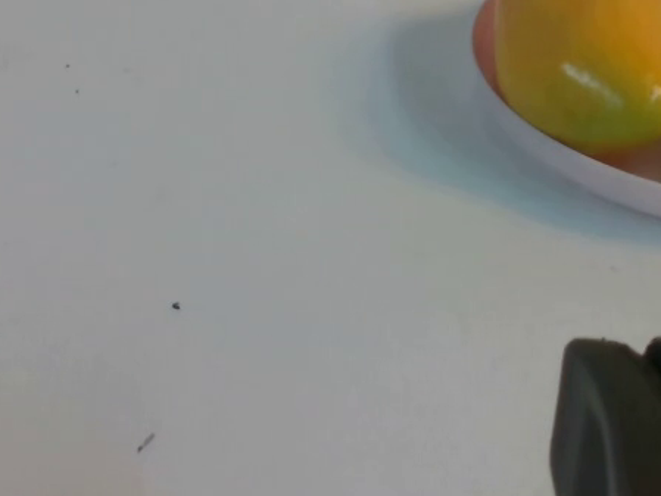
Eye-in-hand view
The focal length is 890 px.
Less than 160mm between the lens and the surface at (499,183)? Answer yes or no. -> No.
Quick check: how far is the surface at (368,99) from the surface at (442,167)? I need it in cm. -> Roughly 5.0cm.
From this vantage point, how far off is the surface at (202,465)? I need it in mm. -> Roughly 246mm.
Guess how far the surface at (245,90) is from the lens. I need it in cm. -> Roughly 36.8cm.
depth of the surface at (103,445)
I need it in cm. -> Roughly 25.0cm.
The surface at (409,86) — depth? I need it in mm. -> Roughly 371mm.
